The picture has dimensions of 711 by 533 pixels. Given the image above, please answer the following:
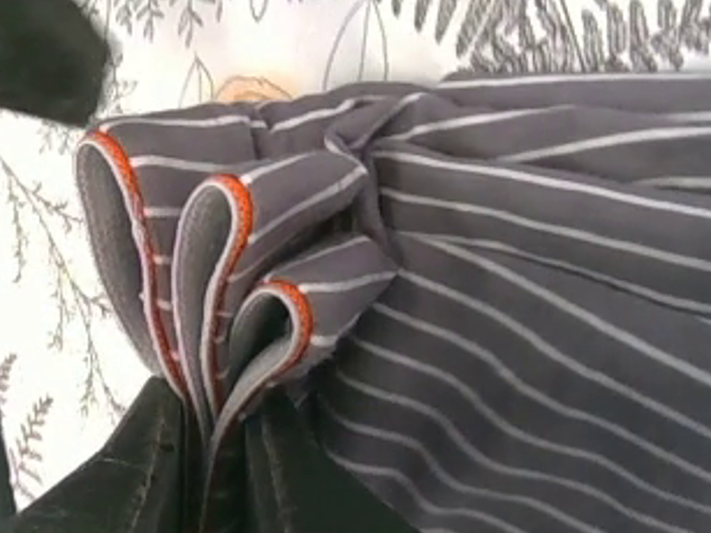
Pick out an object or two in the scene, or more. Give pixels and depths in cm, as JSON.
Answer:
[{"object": "underwear", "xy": [594, 293], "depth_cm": 13.3}]

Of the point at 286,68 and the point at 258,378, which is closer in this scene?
the point at 258,378

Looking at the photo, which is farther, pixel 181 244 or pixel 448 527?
pixel 448 527

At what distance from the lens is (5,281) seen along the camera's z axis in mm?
244

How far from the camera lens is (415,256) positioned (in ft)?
0.488

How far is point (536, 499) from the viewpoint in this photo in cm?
14.1

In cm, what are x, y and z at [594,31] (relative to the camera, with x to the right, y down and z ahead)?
(3.5, -3.5, 14.2)

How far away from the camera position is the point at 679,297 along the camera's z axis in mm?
127

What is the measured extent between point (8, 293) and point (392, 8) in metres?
0.142

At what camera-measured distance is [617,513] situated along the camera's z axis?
13.4cm

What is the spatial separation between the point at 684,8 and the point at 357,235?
0.182ft

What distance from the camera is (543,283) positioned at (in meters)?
0.138

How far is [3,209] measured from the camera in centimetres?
24.3

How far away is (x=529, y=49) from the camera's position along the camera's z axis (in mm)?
148

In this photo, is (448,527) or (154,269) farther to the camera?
(448,527)

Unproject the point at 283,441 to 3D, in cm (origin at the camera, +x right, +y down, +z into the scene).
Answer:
(-0.9, 2.1, 10.8)

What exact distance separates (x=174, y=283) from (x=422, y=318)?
0.147ft

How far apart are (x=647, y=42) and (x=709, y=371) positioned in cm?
4.7
